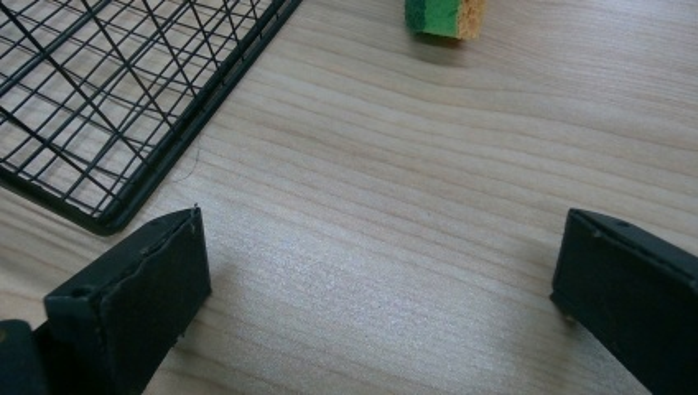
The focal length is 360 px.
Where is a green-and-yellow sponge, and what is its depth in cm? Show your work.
Pixel: (450, 18)
Edges: (407, 19), (479, 19)
Size in pixels = 479 − 407 = 72 px
Real size ≈ 2.4 cm
Depth = focal length × real size / size in pixels = 360 × 2.4 / 72 = 12.0 cm
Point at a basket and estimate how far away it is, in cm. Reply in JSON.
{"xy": [107, 60], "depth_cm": 13.3}
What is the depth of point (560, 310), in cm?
9.2
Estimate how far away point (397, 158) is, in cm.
11.3
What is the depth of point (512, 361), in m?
0.09
